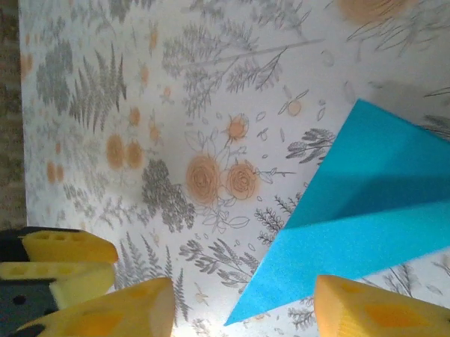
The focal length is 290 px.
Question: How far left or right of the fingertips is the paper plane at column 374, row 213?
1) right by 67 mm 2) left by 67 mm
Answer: 1

